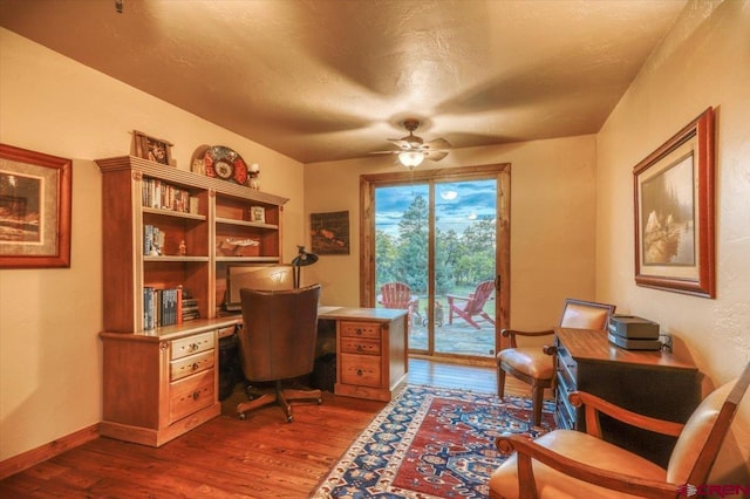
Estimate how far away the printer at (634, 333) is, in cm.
183.0
